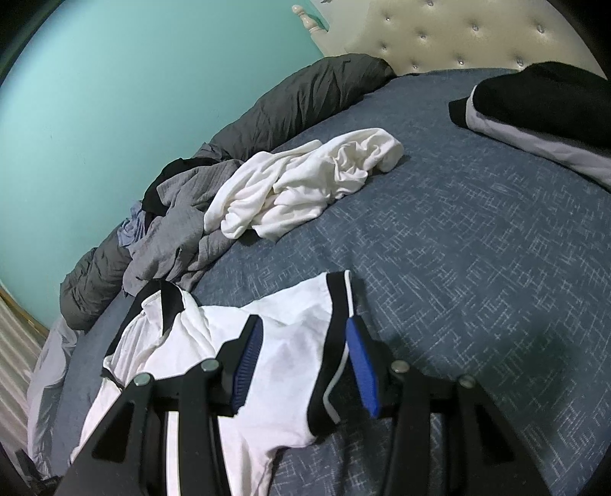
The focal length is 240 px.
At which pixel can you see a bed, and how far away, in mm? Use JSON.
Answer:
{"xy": [477, 237], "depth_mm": 156}

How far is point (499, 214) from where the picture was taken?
152mm

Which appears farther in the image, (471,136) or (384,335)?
(471,136)

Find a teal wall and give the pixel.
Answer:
(114, 95)

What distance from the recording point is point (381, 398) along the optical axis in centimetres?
7.3

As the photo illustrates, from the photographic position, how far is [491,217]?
0.156m

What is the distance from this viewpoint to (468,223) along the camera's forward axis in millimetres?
170

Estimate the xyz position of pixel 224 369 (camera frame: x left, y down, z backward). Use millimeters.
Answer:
(34, 44, -86)

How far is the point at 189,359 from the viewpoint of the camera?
236 millimetres

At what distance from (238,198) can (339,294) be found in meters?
0.236

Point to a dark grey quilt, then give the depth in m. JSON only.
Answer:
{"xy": [305, 99], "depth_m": 0.609}

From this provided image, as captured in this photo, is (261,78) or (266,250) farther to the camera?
(261,78)

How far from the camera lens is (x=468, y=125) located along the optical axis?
9.51 inches

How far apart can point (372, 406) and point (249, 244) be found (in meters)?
0.322

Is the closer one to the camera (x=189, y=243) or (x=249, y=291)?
(x=249, y=291)

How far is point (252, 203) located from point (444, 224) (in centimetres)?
24.6

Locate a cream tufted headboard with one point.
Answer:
(458,34)

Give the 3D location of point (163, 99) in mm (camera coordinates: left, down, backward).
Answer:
(608, -698, -682)

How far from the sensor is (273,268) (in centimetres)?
27.7

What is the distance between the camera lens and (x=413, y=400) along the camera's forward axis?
66mm

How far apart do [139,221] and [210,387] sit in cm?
80.8
